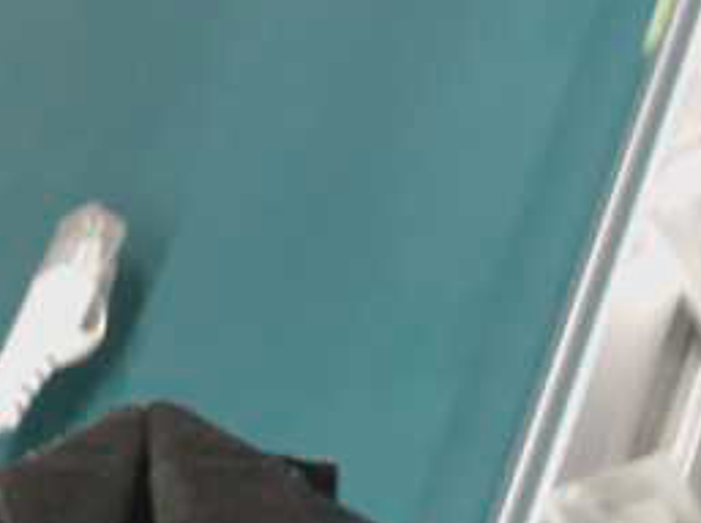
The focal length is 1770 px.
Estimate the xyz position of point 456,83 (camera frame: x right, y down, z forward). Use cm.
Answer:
(1.8, -3.1, 31.4)

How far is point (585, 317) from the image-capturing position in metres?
0.276

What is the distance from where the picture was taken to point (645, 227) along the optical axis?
272 millimetres

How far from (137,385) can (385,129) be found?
64mm

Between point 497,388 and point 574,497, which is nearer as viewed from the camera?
point 574,497

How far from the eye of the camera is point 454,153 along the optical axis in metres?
0.309

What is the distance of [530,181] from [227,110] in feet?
0.174

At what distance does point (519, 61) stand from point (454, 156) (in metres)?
0.023

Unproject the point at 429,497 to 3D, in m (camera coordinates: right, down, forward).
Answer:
(0.013, 0.038, 0.284)

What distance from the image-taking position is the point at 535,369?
0.971 feet

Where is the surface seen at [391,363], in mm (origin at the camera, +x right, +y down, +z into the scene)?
(7, 17, 292)

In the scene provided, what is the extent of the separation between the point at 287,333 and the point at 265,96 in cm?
4.3

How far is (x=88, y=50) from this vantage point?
11.95 inches

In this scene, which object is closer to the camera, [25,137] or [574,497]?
[574,497]

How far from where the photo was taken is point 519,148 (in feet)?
1.021

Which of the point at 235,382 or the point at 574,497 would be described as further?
the point at 235,382

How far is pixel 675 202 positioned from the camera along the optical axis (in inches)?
10.68

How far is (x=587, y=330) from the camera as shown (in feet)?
0.885

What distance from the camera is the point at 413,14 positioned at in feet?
1.043

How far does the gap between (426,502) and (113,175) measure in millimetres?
75

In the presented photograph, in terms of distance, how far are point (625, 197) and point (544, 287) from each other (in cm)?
2.4
